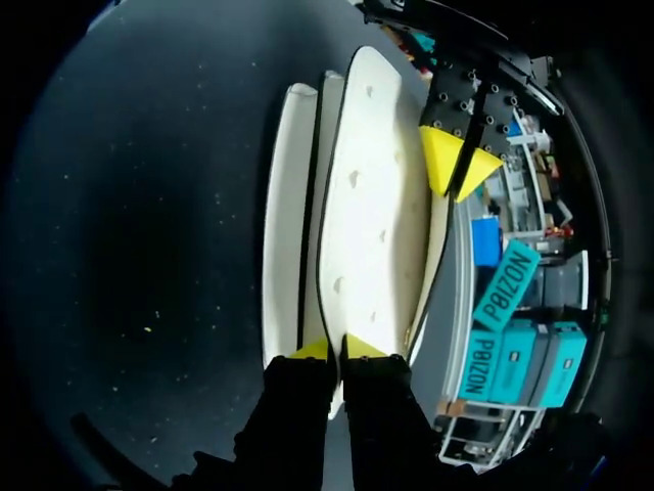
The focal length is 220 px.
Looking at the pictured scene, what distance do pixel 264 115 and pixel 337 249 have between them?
11.4 centimetres

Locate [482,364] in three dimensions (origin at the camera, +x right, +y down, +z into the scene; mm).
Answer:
(619, 472, 685)

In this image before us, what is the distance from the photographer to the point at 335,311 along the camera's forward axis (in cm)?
9.7

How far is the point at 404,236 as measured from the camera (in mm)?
129

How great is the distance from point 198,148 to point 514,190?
2.779m

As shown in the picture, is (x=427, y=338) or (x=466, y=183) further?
(x=427, y=338)

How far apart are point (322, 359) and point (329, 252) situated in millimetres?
45

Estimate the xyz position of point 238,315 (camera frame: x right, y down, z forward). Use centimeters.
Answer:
(-5.7, 3.5, 11.2)

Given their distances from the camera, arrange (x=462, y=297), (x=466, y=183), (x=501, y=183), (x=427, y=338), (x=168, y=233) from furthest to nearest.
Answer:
(x=501, y=183), (x=462, y=297), (x=427, y=338), (x=466, y=183), (x=168, y=233)

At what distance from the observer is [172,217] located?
0.086 meters

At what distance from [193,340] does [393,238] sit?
127 mm

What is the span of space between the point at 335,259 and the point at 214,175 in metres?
0.084

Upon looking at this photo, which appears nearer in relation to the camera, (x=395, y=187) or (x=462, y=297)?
(x=395, y=187)

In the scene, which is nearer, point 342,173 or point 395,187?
point 342,173

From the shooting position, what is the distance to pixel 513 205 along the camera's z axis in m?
1.805

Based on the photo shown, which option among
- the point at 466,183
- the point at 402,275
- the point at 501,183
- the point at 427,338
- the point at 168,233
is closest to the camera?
the point at 168,233

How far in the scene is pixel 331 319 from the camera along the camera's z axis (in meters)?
0.095

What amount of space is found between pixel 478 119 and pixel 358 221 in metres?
0.100

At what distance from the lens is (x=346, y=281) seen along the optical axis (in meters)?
0.100

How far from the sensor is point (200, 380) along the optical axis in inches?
3.51

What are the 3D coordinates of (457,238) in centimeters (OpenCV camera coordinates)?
(48.1, -6.2, 78.0)

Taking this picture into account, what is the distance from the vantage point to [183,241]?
91mm

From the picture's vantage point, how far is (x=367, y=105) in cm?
9.1
